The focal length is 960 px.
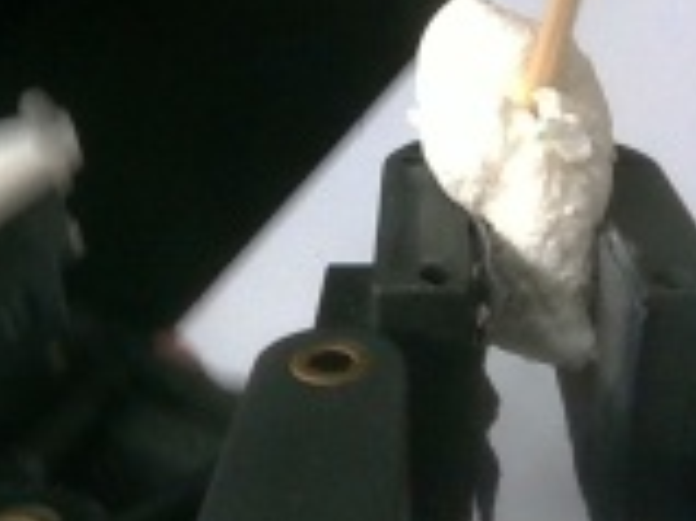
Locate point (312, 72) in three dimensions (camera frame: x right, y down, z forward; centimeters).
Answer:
(-3.6, -20.5, 102.4)

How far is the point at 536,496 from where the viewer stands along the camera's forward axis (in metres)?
0.28

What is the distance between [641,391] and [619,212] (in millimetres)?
19

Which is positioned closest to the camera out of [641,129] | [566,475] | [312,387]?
[312,387]

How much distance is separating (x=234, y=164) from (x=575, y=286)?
38.14 inches

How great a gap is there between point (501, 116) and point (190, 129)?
95.3cm

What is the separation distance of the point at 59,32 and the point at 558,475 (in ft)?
2.66

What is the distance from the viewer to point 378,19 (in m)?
1.02

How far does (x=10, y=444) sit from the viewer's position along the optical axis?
7.44 inches

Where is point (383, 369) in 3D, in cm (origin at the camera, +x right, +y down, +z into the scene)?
(0.3, 0.8, 7.0)

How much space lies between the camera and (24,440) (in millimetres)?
190

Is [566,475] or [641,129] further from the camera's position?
[641,129]

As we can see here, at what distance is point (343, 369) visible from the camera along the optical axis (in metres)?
0.07

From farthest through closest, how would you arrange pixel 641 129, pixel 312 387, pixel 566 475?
pixel 641 129
pixel 566 475
pixel 312 387

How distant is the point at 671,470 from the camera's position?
80mm

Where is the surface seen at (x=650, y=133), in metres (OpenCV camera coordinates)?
(0.109, -0.045, 0.332)

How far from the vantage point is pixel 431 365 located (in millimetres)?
80

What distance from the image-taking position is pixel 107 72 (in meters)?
0.98

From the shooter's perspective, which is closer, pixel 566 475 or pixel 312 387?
pixel 312 387

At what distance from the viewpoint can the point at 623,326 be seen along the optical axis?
0.08m

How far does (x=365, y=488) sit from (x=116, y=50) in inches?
38.12

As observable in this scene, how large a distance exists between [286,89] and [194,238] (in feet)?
0.63

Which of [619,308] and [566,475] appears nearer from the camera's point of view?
[619,308]
